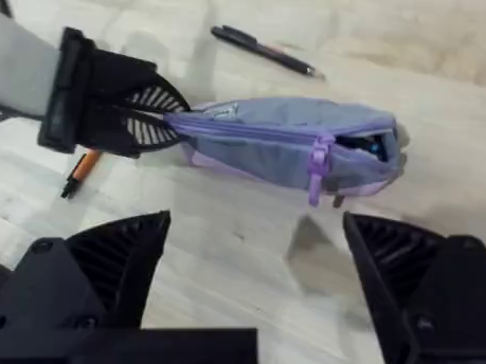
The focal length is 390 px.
The object referred to as the bag at (268,138) is roughly 21 centimetres long.
The bag at (268,138) appears at a camera distance of 31 centimetres.
